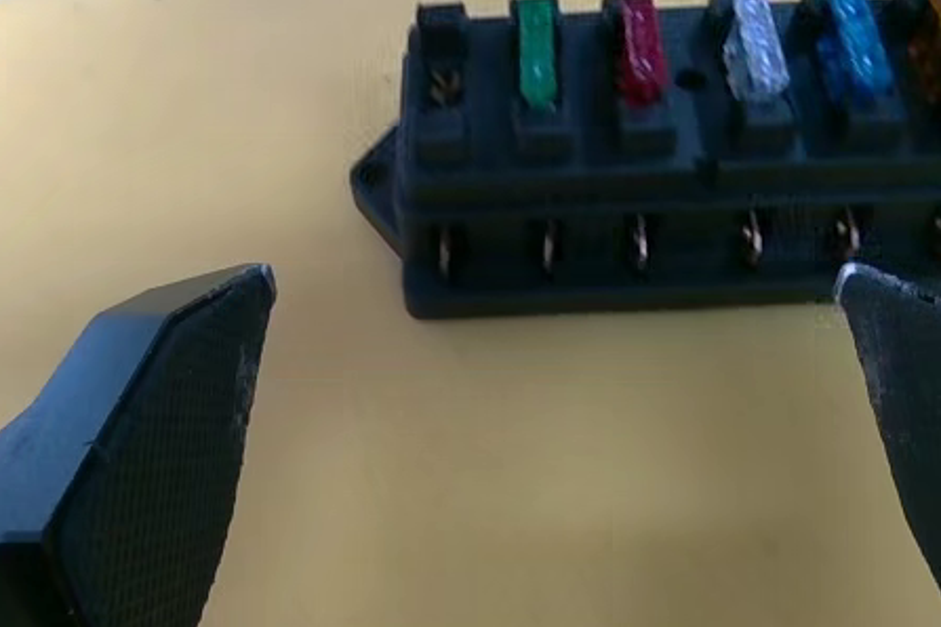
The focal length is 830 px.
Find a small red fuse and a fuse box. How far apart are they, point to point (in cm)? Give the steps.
Small red fuse: at (643, 74), depth ≈ 12.7 cm
Fuse box: at (630, 154), depth ≈ 12.7 cm
Offset in the image plane ≈ 1.2 cm
Depth offset = 12.7 - 12.7 = 0.0 cm
Total distance = √(offset in the image plane² + depth offset²) = √(1.2² + 0.0²) = 1.2 cm
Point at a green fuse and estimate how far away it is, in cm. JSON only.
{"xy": [535, 15], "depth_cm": 13.5}
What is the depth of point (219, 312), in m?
0.083
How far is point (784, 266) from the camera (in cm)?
13.6
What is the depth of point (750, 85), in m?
0.124
